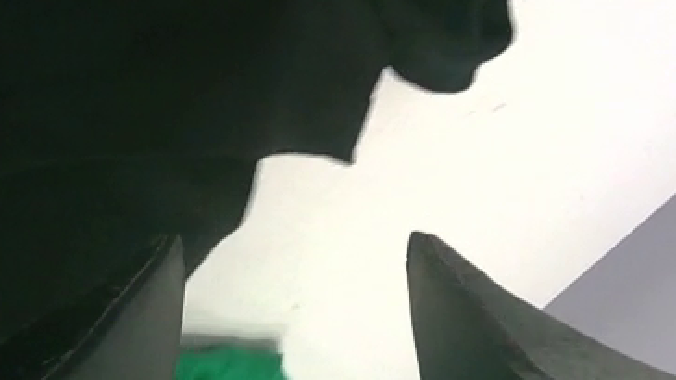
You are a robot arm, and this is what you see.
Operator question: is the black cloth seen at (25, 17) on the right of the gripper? no
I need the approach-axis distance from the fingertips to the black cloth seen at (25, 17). 0.041 metres
